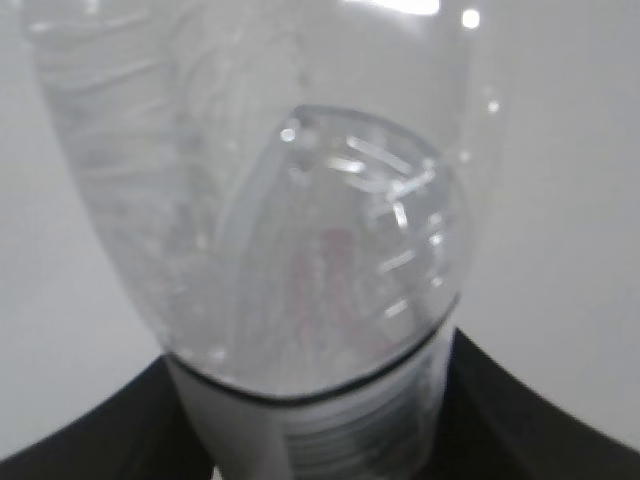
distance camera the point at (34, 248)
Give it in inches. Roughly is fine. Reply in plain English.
12 inches.

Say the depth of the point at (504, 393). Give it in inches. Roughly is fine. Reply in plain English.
Somewhere near 3 inches.

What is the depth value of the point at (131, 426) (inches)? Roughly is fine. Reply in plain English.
3 inches.

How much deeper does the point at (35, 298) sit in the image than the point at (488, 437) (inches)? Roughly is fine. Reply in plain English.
It's 9 inches deeper.

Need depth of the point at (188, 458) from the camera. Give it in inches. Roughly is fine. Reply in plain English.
Estimated at 3 inches.

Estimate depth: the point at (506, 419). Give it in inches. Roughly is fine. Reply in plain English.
Roughly 3 inches.

